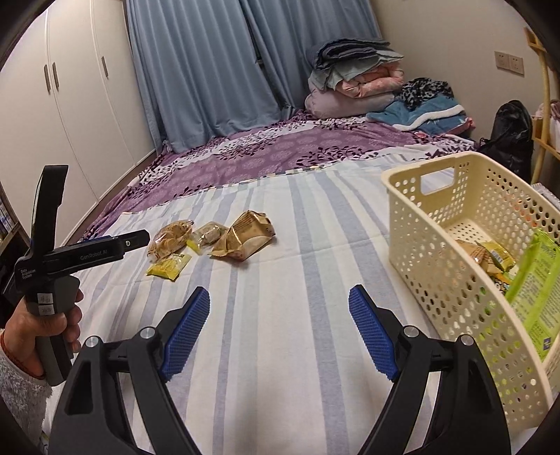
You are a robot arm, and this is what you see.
What is the true length of the brown packet near (251, 231), not its size in pixels? Use millimetres.
Estimated 80 mm.
How wide is the brown packet near (251, 231), so I know how far to open the claw? Use millimetres.
roughly 49 mm
Work out how far the cream perforated basket near (450, 293) is from the camera's viewpoint. Use millimetres.
122 mm from the camera.
